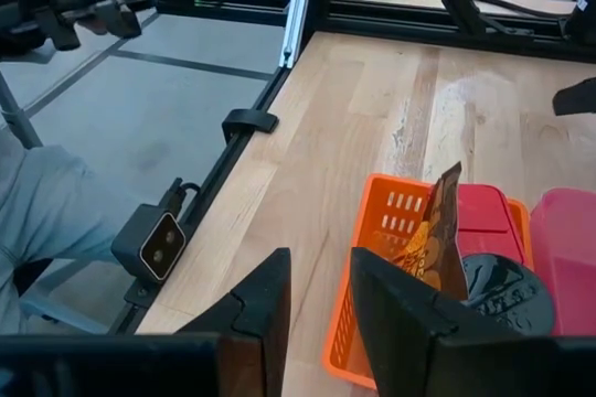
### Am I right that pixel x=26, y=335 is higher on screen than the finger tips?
no

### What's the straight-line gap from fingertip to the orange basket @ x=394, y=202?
roughly 0.182 meters

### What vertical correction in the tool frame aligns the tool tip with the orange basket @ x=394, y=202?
down: 0.042 meters

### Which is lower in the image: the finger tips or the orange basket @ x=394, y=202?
the finger tips

